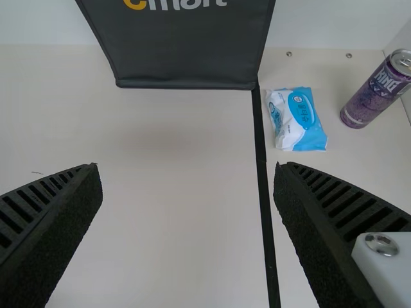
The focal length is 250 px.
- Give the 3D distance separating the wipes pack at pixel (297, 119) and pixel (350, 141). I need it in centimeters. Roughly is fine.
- ~14 cm
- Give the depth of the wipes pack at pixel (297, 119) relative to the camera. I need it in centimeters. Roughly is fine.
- ~44 cm
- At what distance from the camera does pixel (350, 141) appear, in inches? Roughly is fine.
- ~19 in
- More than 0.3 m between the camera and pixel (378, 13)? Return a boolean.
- true
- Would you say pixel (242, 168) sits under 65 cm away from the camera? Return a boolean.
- true
